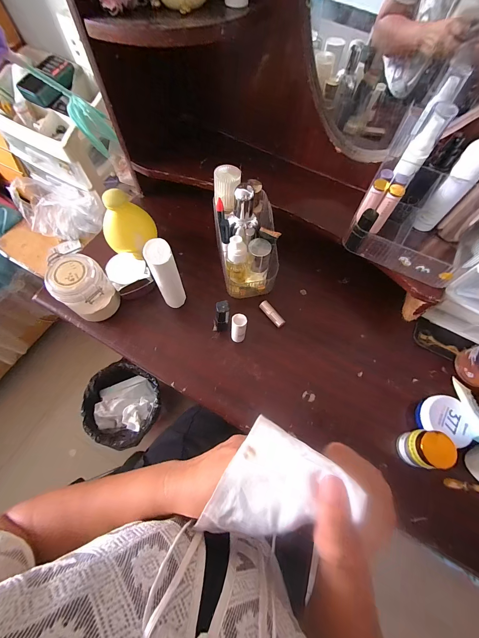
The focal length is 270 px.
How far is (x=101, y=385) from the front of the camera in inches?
33.88

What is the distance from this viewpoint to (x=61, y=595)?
6.60 inches

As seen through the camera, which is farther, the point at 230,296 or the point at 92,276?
the point at 230,296

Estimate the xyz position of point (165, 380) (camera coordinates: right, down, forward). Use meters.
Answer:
(-0.119, 0.100, 0.430)

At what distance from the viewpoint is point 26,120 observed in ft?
1.96

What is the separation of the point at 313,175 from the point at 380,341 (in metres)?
0.34

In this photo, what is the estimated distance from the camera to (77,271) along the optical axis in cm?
38.9

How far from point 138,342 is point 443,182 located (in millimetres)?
532

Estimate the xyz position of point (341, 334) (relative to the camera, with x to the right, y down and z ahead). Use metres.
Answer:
(0.180, 0.028, 0.470)

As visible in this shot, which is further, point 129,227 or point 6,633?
point 129,227

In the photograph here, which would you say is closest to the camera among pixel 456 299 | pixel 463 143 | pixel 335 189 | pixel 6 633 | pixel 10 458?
pixel 6 633

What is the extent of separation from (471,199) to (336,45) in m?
0.55

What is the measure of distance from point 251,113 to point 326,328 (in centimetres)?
40.5

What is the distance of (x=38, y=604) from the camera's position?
0.16 meters

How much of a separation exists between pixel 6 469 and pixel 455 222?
1568mm

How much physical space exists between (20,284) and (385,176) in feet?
3.57

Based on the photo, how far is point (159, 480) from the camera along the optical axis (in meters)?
0.26

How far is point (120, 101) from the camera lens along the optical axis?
1.416 ft

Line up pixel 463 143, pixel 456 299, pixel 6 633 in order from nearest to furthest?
pixel 6 633 < pixel 463 143 < pixel 456 299

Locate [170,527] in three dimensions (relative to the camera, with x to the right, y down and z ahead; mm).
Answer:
(-62, 189, 240)

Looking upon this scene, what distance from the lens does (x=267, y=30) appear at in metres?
0.40

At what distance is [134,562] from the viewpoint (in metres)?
0.20

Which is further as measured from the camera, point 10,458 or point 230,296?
point 10,458
